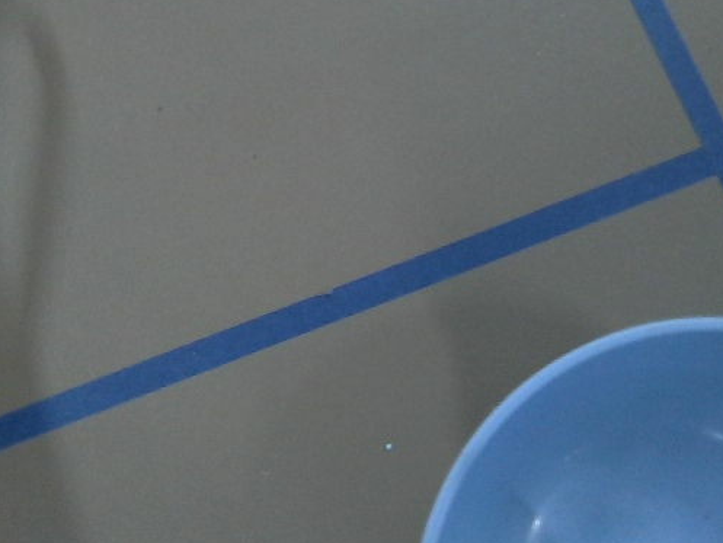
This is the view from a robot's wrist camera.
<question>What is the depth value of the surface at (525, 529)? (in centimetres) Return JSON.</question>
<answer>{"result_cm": 18.9}</answer>
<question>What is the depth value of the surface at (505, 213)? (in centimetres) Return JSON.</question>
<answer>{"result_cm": 21.2}</answer>
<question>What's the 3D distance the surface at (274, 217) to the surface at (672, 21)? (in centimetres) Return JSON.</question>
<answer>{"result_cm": 14.7}</answer>
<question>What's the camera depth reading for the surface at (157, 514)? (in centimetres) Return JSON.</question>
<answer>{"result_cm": 20.2}</answer>
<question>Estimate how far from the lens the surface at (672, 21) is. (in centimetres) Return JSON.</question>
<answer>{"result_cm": 22.0}</answer>
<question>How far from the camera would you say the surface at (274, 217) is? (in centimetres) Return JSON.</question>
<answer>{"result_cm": 21.5}</answer>
